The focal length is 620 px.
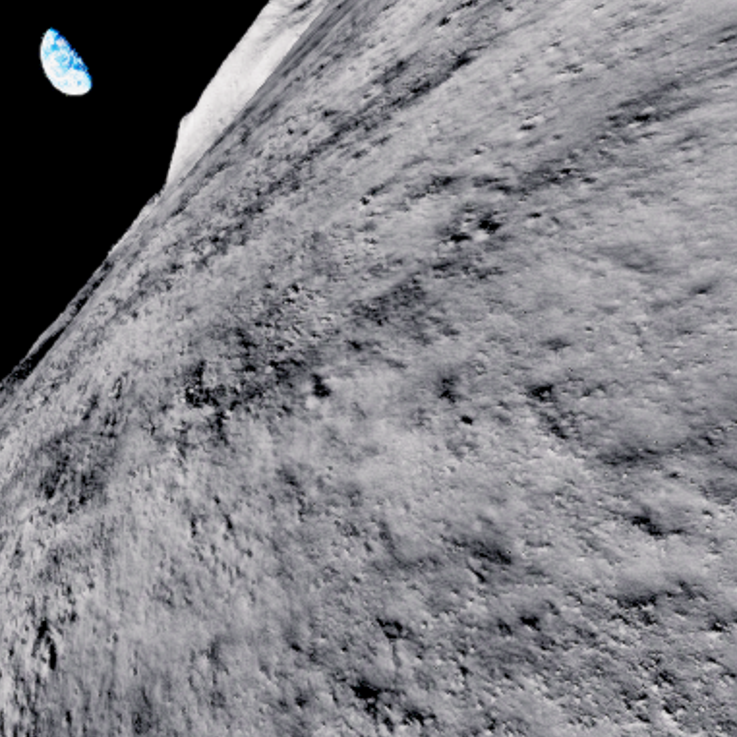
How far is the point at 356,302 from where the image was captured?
1811cm

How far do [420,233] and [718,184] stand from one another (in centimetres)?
769

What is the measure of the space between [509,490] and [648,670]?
11.1 feet

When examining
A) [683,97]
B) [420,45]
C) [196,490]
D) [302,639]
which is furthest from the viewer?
[420,45]

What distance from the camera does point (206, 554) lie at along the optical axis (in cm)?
1467

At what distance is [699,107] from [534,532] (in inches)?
368

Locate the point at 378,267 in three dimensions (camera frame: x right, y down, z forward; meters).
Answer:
(0.15, -2.88, 18.63)

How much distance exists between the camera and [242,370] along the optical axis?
67.6 feet

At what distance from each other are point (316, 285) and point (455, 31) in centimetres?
1370

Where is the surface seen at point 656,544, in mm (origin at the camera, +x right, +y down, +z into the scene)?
(3600, 2285, 8440)

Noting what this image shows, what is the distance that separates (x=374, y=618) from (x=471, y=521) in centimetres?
229

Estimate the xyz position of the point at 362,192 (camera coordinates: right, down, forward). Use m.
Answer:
(-0.39, -6.36, 23.48)

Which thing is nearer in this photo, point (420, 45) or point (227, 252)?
point (420, 45)

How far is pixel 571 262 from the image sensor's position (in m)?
13.2

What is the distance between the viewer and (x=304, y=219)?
26.4 meters

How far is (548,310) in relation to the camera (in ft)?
41.5

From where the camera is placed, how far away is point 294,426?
15.9 meters

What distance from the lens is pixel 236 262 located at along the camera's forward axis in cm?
2995

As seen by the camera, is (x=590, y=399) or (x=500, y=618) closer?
(x=500, y=618)

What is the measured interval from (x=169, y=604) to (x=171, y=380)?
12.8 metres

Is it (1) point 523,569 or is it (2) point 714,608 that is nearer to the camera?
(2) point 714,608

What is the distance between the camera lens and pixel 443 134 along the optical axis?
70.5ft

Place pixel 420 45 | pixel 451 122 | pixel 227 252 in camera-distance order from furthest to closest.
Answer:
pixel 227 252
pixel 420 45
pixel 451 122
